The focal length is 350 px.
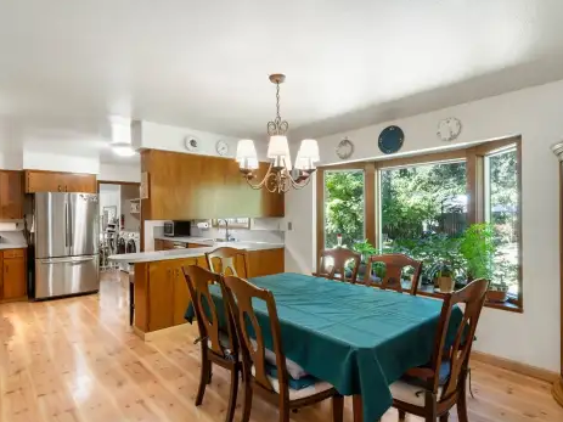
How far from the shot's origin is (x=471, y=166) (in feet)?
11.0

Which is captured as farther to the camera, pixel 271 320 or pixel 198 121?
pixel 198 121

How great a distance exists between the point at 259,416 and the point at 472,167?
9.42 feet

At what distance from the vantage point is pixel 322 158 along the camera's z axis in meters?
4.57

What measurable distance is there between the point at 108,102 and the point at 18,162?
3.36m

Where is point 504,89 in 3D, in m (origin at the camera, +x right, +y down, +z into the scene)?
(1.82, -0.99, 2.84)

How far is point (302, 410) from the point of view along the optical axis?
7.95 ft

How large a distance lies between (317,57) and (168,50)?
3.10 feet

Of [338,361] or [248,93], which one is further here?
[248,93]

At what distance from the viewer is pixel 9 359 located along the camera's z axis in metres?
3.23

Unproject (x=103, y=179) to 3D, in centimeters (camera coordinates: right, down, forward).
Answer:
(-342, -61, 679)

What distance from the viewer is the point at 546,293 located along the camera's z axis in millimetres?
2728

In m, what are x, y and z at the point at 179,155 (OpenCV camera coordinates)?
(-1.20, -0.66, 4.15)

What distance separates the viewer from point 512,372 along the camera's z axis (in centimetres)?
289

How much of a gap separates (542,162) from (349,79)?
167 centimetres

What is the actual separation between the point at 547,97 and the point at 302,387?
9.23 feet

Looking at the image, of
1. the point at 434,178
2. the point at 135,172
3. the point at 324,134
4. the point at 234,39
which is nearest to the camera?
the point at 234,39

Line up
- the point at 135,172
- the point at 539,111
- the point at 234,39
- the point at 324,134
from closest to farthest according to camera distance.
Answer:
the point at 234,39
the point at 539,111
the point at 324,134
the point at 135,172

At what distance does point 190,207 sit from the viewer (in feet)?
13.9

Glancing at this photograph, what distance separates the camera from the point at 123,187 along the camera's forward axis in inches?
348

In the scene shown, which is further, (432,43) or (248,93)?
(248,93)

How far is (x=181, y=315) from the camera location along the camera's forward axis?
3951mm

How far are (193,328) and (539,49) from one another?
3.94 meters
